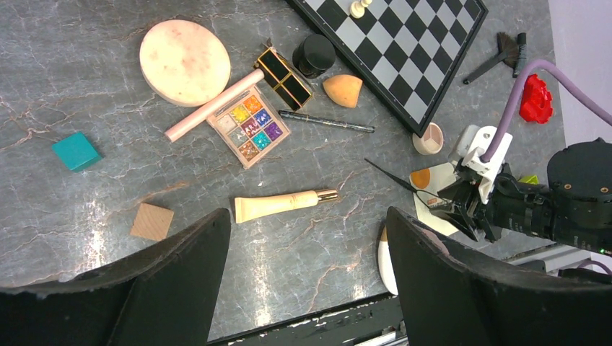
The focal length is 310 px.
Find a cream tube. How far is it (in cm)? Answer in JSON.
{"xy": [253, 208], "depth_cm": 34.3}
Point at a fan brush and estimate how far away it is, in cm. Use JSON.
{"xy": [506, 43], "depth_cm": 61.1}
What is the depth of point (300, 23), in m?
0.403
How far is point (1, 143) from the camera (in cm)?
26.0
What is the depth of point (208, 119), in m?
0.333
